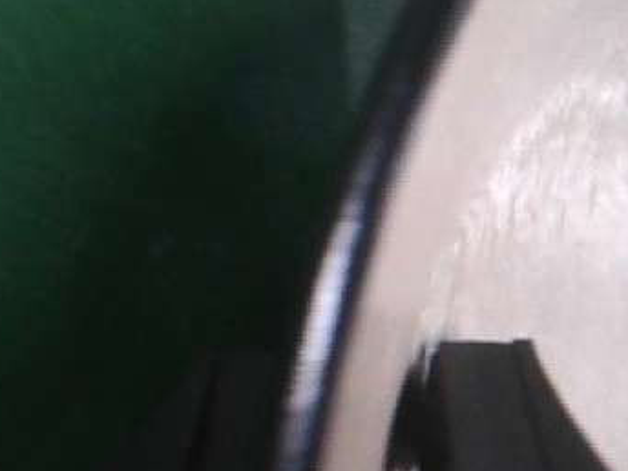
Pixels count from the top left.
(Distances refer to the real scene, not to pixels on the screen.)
I want to know how far the spot at (276, 33) is from the spot at (108, 221).
2.0 in

What is the direct line distance between the spot at (13, 442) and the spot at (261, 229)?
2.2 in

How far off is the spot at (433, 400) from whoever took this picture?
3.6 in

i need the depth for the spot at (108, 221)
5.4 in

Say whether the spot at (13, 442) is located less than 11 in from the camera that shot this. Yes or no?
yes

